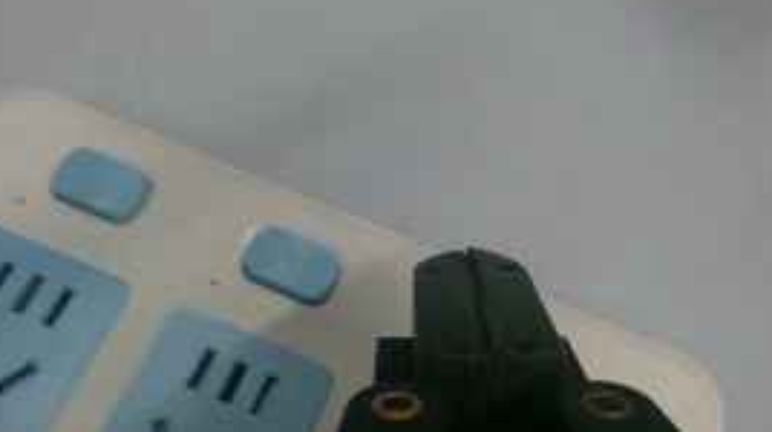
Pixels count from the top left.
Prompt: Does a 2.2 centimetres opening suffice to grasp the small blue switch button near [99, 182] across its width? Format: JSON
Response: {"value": true}

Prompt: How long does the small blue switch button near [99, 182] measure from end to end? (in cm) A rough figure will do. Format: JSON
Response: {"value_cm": 2}

